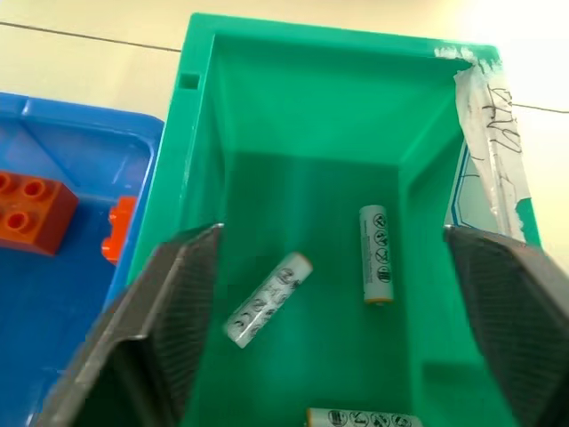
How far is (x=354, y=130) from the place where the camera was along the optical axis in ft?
0.635

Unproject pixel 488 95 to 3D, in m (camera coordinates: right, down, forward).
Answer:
(0.082, -0.046, 0.136)

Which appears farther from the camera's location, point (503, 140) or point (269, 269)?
point (269, 269)

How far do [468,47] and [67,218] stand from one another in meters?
0.207

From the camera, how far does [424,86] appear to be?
15.4 cm

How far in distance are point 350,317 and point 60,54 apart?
0.261 meters

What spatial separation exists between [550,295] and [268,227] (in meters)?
0.149

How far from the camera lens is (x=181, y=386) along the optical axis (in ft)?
0.218

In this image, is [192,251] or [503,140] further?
[503,140]

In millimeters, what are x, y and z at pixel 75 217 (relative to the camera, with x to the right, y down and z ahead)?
(-110, 2, 187)

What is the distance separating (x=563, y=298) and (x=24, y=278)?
21.4cm

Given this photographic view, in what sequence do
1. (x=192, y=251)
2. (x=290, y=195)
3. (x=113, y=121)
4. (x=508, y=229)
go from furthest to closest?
(x=290, y=195), (x=113, y=121), (x=508, y=229), (x=192, y=251)

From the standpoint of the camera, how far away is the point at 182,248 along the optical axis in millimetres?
74

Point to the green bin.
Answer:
(303, 107)

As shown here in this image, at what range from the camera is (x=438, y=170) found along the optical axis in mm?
174

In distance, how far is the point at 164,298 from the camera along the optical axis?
62 mm

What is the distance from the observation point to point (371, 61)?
5.66 inches

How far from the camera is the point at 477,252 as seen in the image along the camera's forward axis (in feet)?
0.268
